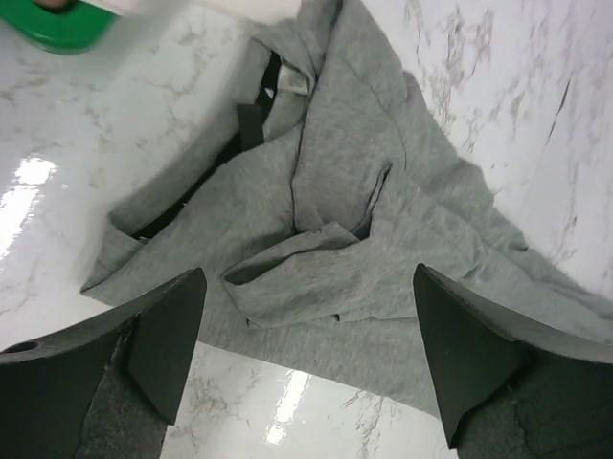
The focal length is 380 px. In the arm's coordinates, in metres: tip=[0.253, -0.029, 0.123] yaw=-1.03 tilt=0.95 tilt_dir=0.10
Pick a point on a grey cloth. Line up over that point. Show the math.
Grey cloth: at (309, 231)
Where the gripper would land: (226, 253)
Offset right in the image ≈ 0.054 m
Offset up in the image ≈ 0.013 m
Image right, in the arm's axes = (cos(yaw), sin(yaw)) = (cos(-1.03), sin(-1.03)) = (0.515, -0.857)
Image up, in the arm's axes = (-sin(yaw), cos(yaw)) = (0.857, 0.515)
Move = offset right * image right + offset up * image up = 0.054 * (0.515, -0.857) + 0.013 * (0.857, 0.515) = (0.039, -0.040) m
Goal = tip + move = (0.253, -0.029) + (0.039, -0.040) = (0.292, -0.069) m
Distance to move = sqrt(0.039^2 + (-0.040)^2) = 0.056 m
Lined up already (within 0.02 m)? 0.056 >= 0.02, so no
